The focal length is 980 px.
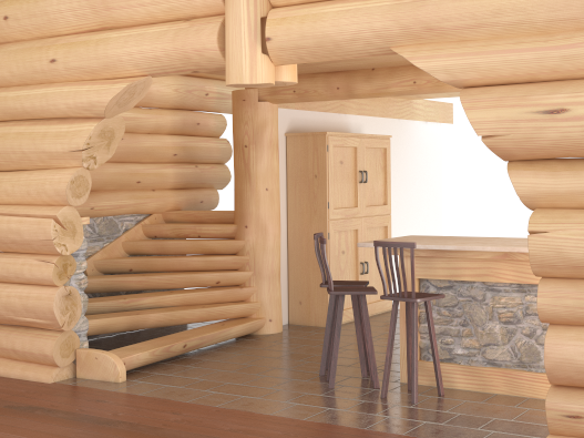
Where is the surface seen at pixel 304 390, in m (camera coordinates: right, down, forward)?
(0.10, 1.49, 8.63)

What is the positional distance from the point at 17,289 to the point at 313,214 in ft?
14.0

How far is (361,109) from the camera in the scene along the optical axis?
46.6 feet

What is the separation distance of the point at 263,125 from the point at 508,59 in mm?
5288

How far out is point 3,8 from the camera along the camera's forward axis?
9043 millimetres

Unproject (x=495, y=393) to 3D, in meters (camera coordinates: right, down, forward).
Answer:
(1.72, 1.47, 8.55)

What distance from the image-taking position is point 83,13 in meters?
8.58

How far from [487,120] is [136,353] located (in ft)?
14.2

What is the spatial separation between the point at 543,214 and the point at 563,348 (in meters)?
0.88

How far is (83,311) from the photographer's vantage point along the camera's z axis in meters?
9.30

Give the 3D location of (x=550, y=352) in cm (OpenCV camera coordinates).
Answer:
(167, 86, 657)

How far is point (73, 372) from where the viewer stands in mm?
9177

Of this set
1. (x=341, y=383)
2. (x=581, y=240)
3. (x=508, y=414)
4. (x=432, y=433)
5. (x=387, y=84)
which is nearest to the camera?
(x=581, y=240)

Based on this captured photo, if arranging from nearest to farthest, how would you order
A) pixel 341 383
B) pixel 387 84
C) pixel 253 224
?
pixel 341 383 → pixel 387 84 → pixel 253 224

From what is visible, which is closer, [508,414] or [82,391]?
[508,414]

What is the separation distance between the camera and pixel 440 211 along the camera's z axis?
16740 mm

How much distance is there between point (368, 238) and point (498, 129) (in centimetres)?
659

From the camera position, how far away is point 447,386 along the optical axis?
8770 millimetres

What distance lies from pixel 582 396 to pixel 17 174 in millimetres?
5489

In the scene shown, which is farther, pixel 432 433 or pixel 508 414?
pixel 508 414

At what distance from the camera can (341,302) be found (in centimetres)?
875

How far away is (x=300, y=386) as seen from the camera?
881cm

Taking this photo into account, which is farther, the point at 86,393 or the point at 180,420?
the point at 86,393
